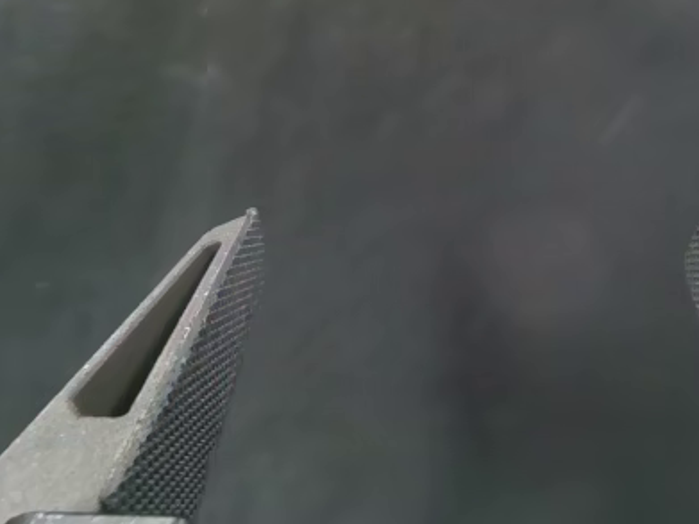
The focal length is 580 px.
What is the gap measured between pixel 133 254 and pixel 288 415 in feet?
0.287

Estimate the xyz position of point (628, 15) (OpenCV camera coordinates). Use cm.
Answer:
(14.1, -12.5, 27.7)

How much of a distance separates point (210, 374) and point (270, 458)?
115 mm

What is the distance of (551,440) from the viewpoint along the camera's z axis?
0.202 metres

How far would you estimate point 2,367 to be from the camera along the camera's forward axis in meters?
0.222

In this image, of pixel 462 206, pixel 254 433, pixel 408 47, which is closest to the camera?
pixel 254 433

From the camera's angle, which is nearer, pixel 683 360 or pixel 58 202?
pixel 683 360

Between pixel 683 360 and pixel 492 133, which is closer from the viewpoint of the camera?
pixel 683 360

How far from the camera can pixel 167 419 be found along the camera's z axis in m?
0.086

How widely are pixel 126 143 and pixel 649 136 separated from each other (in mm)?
228

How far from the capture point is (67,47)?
27.7 cm

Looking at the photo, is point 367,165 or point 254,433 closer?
point 254,433

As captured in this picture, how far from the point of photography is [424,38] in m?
0.273

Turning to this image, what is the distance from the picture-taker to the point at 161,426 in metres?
0.085

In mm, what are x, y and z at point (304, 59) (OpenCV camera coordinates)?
(-19, -92, 271)

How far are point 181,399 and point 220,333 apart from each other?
0.018m

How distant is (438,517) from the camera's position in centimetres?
19.5

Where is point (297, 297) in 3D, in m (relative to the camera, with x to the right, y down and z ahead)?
(-0.019, 0.014, 0.227)

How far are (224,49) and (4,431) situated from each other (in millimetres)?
176

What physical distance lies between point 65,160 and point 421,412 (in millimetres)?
176

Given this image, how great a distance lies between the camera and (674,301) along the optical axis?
0.219 m

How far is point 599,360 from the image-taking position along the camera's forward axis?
0.694ft

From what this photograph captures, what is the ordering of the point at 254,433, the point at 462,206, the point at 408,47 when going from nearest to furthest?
the point at 254,433 → the point at 462,206 → the point at 408,47
